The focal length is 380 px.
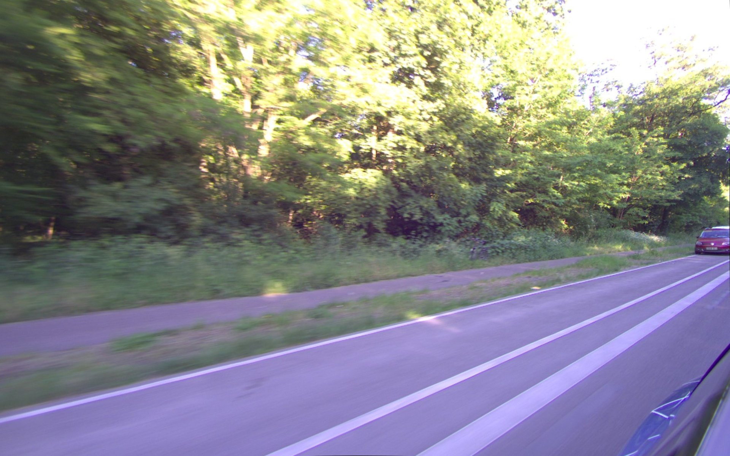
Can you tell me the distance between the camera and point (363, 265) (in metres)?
11.4

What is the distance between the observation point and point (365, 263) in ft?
39.0

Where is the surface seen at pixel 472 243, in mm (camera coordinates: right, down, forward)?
(4911, 836, 16468)

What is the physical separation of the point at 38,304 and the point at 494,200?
15.8m

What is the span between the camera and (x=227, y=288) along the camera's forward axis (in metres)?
8.22

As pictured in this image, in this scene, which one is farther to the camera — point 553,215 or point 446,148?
point 553,215

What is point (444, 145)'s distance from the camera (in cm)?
1742

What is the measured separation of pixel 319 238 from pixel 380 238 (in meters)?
3.16

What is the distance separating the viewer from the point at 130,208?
845cm

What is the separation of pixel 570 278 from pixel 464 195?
18.7ft

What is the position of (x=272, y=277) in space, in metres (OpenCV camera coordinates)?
(-2.14, 1.26, 9.24)

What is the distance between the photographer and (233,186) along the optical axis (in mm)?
11656

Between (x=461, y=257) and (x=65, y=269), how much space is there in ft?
38.9

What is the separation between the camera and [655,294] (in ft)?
27.5

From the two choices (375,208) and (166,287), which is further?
(375,208)

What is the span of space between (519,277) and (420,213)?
4.29 metres

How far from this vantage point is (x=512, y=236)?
722 inches

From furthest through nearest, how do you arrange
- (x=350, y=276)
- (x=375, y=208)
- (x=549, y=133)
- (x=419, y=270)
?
(x=549, y=133), (x=375, y=208), (x=419, y=270), (x=350, y=276)

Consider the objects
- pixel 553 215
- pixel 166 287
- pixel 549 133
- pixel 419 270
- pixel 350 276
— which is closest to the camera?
pixel 166 287

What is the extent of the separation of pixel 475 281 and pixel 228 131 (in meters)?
7.39

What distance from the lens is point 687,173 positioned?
120ft

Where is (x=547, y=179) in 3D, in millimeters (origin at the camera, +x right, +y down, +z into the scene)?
(10629, -2428, 21424)

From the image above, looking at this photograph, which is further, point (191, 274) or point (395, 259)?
point (395, 259)
